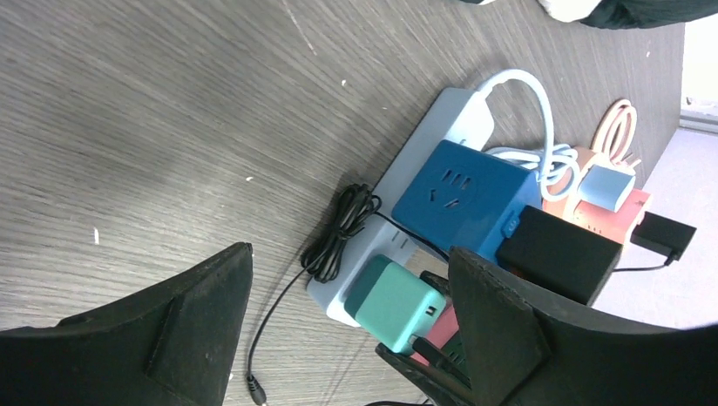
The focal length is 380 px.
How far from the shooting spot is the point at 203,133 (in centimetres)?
16.6

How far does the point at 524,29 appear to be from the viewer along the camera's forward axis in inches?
11.75

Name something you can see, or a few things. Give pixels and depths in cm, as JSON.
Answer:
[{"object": "blue cube adapter", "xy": [457, 198], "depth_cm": 20.9}, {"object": "pale strip", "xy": [448, 133], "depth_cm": 23.9}, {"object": "black block", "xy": [557, 255], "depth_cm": 18.8}]

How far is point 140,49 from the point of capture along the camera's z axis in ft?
0.459

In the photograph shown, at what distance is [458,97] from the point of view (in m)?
0.247

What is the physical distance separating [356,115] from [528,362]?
168 millimetres

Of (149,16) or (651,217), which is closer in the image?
(149,16)

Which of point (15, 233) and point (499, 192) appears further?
point (499, 192)

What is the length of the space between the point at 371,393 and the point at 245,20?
13.04 inches

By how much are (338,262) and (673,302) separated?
80.5 centimetres

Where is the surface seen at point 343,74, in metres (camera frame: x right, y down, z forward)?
(-0.008, -0.069, 0.204)

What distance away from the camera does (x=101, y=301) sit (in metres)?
0.164

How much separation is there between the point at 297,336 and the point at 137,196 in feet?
0.482

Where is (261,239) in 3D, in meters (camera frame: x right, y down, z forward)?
(-0.054, 0.020, 0.208)

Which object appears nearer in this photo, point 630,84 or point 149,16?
point 149,16

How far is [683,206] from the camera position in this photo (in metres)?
0.764

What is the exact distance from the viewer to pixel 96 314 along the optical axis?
77mm

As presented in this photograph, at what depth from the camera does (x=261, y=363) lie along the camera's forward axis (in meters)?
0.244
